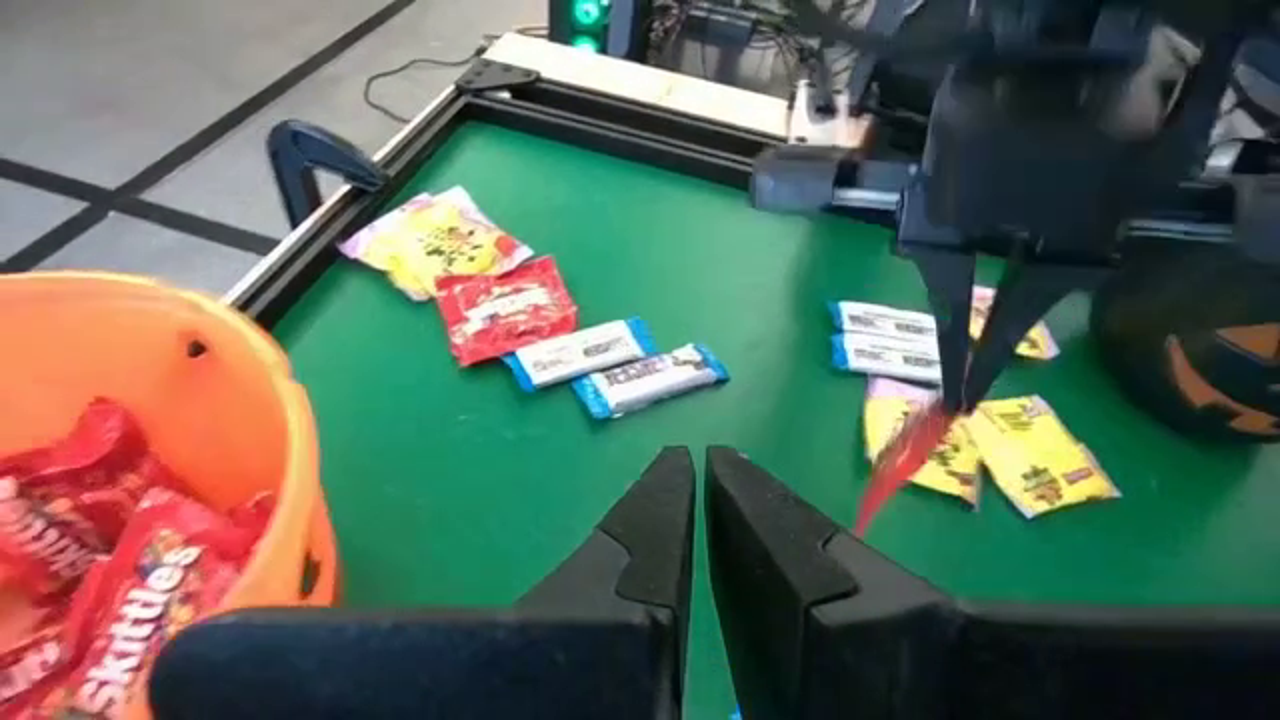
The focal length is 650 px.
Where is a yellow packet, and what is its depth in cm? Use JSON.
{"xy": [1047, 473], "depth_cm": 38.3}
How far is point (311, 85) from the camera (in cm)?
221.3
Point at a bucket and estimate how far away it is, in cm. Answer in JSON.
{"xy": [131, 341], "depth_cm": 24.1}
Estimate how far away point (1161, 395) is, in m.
0.409
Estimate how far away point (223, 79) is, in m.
2.172
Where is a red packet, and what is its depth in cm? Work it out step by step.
Pixel: (509, 311)
Edges: (447, 324), (566, 290)
Size in pixels = √((566 − 447)² + (324 − 290)²) = 124 px
True size ≈ 7.9 cm
Depth = focal length × true size ÷ size in pixels = 650 × 7.9 ÷ 124 = 41.4 cm
